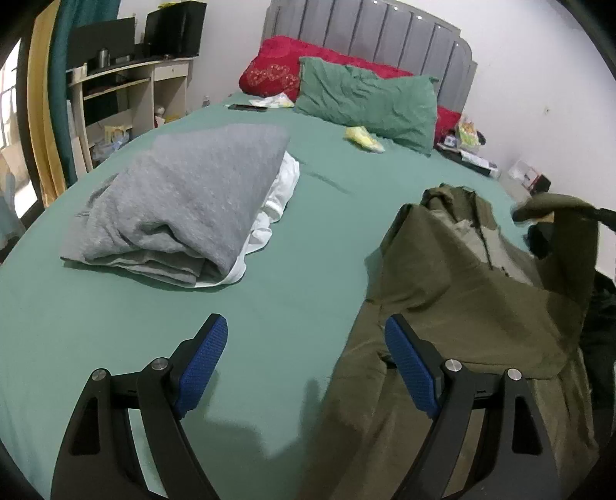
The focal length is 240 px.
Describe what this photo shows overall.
A bedroom is seen from above the foot of a large bed, with a folded pile of cloth and a spread-out jacket lying on it. Pillows rest against a tall headboard, and a desk stands near curtains on the left. Black gripper fingers reach in from the bottom of the view.
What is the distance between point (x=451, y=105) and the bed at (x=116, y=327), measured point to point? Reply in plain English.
I get 1.975 m.
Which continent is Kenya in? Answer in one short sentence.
Kenya is in Africa.
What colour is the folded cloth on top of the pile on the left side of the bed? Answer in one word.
Grey
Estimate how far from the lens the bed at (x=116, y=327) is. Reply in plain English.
Close to 0.174 m.
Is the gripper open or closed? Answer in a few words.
It is open.
